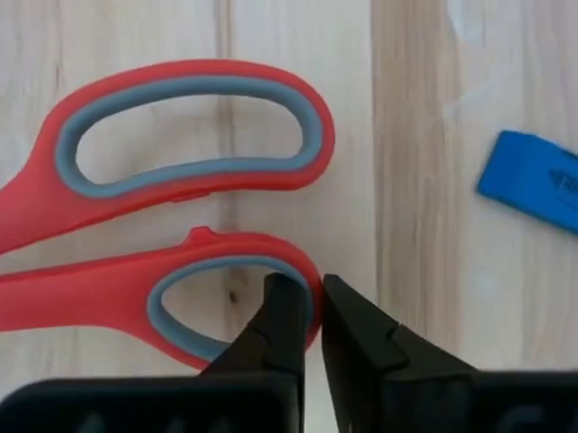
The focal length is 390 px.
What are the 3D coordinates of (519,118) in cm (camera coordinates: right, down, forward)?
(7.3, -3.1, 12.7)

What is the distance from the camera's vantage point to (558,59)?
128 millimetres

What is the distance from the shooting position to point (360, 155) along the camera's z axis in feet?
0.406

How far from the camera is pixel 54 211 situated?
0.101 meters

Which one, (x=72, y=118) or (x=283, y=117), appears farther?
(x=283, y=117)

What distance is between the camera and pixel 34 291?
102 mm

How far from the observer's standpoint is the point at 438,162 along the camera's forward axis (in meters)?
0.126

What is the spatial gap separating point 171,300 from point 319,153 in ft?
0.208

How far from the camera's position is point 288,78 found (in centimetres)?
10.8

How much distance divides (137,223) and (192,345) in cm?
4.1

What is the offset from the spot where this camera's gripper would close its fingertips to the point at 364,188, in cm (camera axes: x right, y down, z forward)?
(1.9, -2.9, 1.4)

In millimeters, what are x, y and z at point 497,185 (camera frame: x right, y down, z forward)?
(64, -9, 122)

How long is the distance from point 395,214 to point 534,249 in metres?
0.047

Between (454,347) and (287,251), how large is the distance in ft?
0.217

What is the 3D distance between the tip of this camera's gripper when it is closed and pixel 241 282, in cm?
2.3

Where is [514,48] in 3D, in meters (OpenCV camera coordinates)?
(0.072, -0.053, 0.127)

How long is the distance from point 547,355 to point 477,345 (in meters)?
0.024

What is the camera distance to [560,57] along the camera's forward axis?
128mm

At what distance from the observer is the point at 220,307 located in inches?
4.75

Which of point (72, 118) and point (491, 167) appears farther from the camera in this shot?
point (491, 167)

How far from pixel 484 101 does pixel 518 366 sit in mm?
86

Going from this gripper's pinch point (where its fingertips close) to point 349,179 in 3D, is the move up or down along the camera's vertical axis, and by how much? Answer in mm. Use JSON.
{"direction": "up", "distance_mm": 32}

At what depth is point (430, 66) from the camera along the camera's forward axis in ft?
0.410

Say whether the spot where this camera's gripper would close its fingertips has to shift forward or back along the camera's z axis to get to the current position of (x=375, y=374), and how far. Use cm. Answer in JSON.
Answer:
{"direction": "back", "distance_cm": 5.0}

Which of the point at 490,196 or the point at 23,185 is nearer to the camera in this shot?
the point at 23,185
